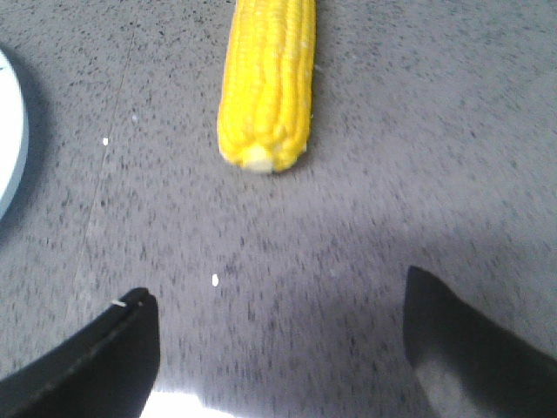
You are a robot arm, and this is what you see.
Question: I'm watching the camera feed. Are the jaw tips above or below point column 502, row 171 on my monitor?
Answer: Below

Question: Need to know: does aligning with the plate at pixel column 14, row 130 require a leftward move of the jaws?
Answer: Yes

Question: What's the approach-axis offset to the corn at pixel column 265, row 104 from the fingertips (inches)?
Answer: 4.5 in

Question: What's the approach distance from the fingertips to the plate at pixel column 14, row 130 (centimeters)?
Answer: 14.6 cm

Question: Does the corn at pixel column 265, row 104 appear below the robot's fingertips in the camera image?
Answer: No

